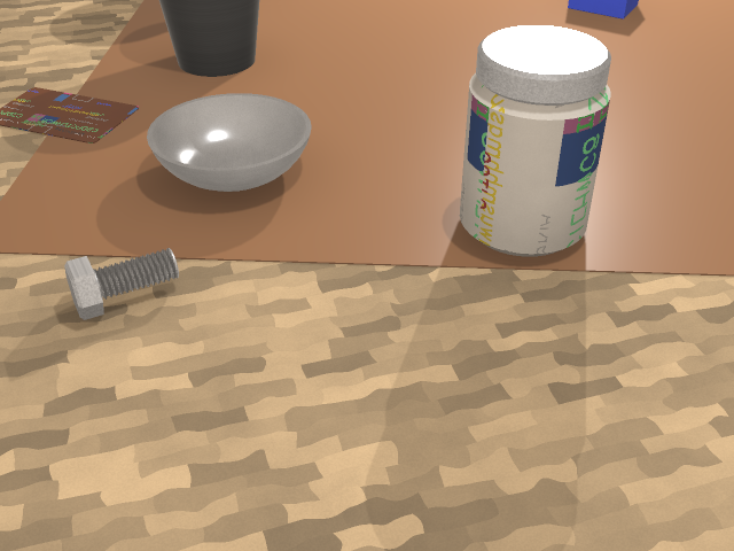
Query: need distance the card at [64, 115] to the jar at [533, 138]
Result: roughly 12.9 in
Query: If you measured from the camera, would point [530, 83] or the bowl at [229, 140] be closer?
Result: Looks like point [530, 83].
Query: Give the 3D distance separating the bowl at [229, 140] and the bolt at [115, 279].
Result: Around 6.1 in, point to point.
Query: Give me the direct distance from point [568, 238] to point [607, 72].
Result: Straight line: 3.3 in.
